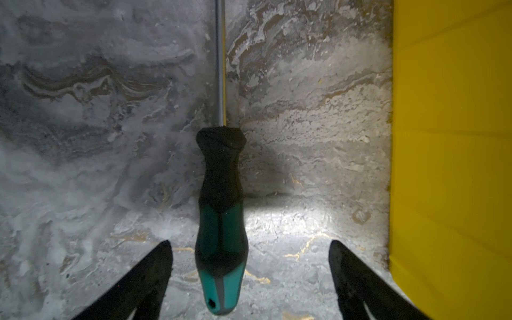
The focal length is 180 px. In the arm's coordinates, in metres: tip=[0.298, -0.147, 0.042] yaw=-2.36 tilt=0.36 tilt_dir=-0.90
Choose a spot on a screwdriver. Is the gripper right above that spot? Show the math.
Screwdriver: pixel (220, 216)
Going straight down, the gripper lands at: (250, 239)
Error right in the image ≈ -0.016 m
Error up in the image ≈ 0.018 m
Image right, in the arm's axes = (cos(yaw), sin(yaw)) = (cos(-2.36), sin(-2.36)) = (-0.710, -0.704)
Image up, in the arm's axes = (-sin(yaw), cos(yaw)) = (0.704, -0.710)
Move = error right * image right + error up * image up = -0.016 * (-0.710, -0.704) + 0.018 * (0.704, -0.710) = (0.024, -0.002) m
Target = tip + move = (0.298, -0.147) + (0.024, -0.002) = (0.322, -0.149) m
Length of the move = sqrt(0.024^2 + (-0.002)^2) = 0.024 m
Lined up (within 0.02 m)? 0.024 >= 0.02, so no
